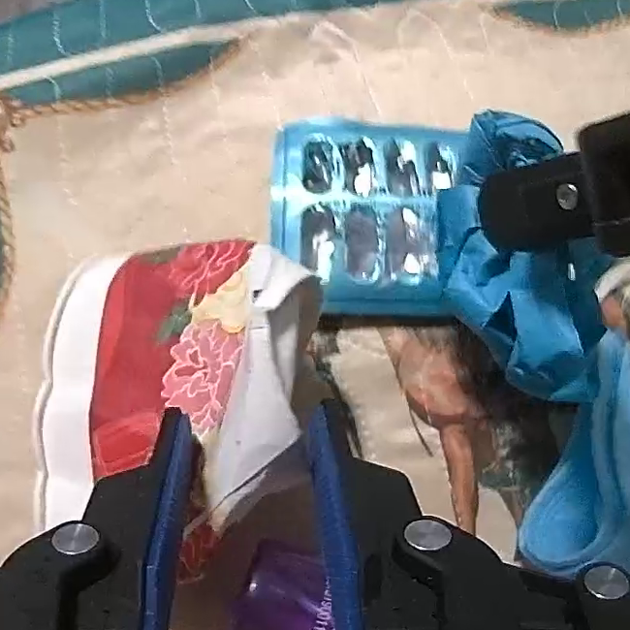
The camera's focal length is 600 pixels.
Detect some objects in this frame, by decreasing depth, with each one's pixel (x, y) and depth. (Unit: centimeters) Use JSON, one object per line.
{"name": "blue blister pack", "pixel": [354, 203], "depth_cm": 17.9}
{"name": "red floral cloth", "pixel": [153, 357], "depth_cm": 14.2}

